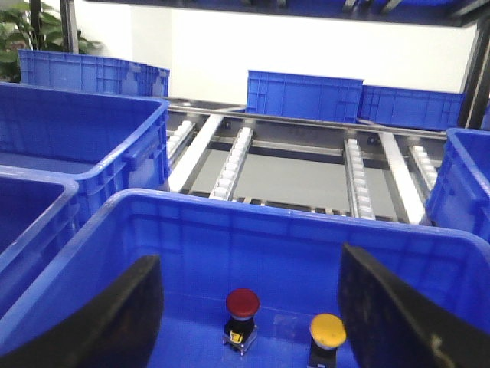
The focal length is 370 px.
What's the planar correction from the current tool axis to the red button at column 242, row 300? Left by 0.3 centimeters, down by 21.3 centimeters
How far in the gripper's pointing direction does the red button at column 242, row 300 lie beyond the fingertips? 25.3 centimeters
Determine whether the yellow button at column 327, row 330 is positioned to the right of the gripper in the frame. Yes
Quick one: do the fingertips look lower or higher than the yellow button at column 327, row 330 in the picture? Higher
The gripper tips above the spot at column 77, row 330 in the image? Yes
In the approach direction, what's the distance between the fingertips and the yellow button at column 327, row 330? 21.7 centimeters
